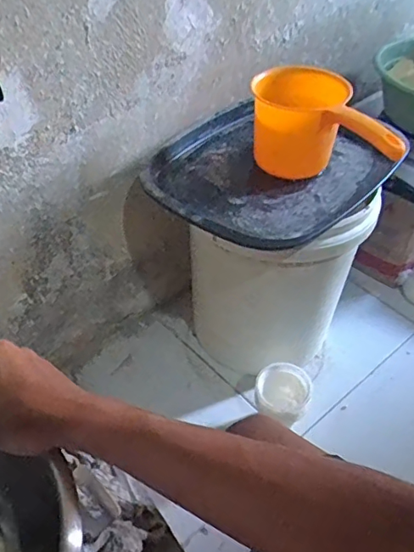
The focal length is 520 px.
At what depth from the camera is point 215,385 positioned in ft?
3.126

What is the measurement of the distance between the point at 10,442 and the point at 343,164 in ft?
2.155

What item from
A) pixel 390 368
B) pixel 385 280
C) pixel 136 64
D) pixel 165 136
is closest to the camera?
pixel 136 64

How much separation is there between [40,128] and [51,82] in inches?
2.31

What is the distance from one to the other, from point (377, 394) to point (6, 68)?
78.9cm

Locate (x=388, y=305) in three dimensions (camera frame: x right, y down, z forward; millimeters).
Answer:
(391, 63, 1130)

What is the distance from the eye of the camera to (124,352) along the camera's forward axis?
3.261 feet

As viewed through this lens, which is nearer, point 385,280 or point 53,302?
point 53,302

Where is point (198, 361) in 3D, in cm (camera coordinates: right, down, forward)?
(-1.5, 16.0, 98.0)

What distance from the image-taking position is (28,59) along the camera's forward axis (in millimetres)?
623

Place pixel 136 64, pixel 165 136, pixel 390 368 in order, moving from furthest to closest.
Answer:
pixel 390 368 → pixel 165 136 → pixel 136 64

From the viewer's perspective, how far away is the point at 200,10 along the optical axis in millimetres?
767

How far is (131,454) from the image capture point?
0.355 meters

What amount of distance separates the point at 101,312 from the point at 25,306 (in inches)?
7.06

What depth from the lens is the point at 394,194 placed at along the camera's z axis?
1.020 meters

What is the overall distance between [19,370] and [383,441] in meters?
0.740

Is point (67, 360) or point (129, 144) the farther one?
point (67, 360)

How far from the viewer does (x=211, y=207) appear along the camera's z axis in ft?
2.410

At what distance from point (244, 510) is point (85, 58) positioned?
0.573m

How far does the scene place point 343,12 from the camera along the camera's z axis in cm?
99.8

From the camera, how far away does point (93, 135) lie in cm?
74.0

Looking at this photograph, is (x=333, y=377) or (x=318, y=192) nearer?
(x=318, y=192)

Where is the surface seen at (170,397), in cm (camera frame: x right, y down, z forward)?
(-6.6, 22.2, 95.6)
